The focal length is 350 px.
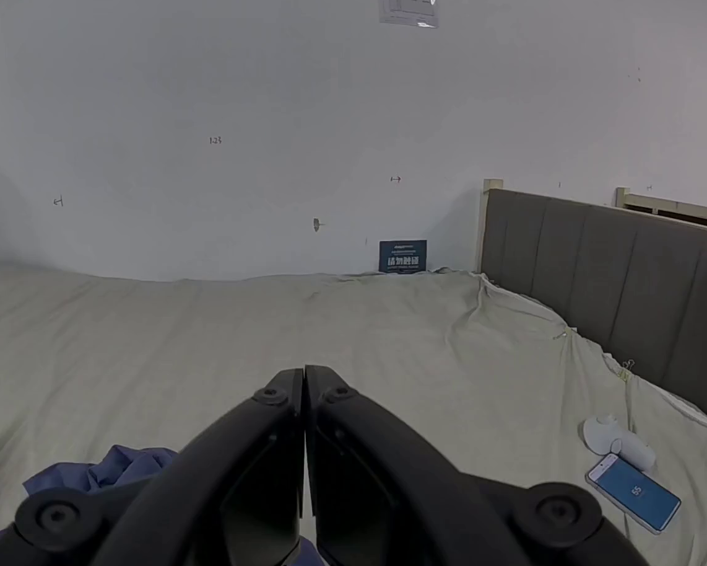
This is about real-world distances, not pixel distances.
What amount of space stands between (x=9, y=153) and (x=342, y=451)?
5.357ft

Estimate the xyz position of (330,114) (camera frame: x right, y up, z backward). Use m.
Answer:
(-0.069, 0.551, -1.063)

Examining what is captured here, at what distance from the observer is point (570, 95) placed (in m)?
1.19

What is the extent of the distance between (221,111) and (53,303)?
805 millimetres

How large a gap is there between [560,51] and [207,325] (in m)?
1.67

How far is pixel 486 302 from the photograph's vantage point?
0.93 metres

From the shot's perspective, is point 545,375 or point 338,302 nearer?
point 545,375

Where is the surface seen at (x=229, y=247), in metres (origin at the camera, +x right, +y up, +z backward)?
(-0.421, 0.116, -1.147)

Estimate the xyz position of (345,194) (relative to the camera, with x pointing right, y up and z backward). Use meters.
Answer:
(-0.026, 0.295, -1.162)

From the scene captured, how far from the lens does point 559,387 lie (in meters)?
0.56

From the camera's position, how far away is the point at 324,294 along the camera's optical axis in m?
1.01

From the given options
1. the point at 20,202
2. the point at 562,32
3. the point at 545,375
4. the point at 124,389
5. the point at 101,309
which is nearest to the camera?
the point at 124,389

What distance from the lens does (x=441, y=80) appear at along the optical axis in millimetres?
1086

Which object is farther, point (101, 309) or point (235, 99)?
point (235, 99)

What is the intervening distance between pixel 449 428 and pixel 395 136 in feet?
3.11

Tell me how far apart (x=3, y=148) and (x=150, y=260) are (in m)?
0.83

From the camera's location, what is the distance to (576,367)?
1.953ft

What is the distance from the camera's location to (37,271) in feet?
3.15

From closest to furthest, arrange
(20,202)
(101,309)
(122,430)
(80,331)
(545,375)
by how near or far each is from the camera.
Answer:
1. (122,430)
2. (545,375)
3. (80,331)
4. (101,309)
5. (20,202)

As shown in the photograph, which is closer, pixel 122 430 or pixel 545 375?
pixel 122 430

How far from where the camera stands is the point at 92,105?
888mm

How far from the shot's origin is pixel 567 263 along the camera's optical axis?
76.5cm

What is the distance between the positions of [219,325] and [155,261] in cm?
53.0
